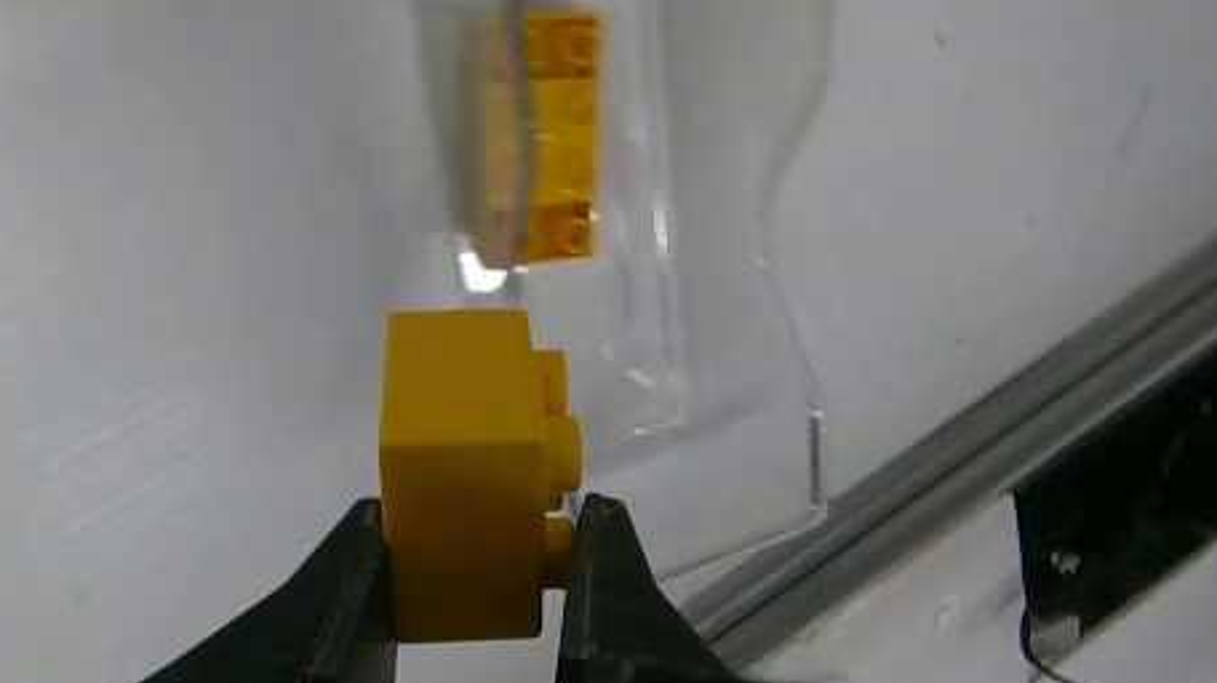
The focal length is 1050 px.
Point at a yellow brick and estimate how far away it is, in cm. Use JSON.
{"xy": [465, 462], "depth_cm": 12.4}
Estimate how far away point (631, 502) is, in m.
0.35
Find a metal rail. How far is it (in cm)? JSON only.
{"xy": [1074, 364], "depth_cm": 42.5}
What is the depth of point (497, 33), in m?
0.27
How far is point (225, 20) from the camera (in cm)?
24.6
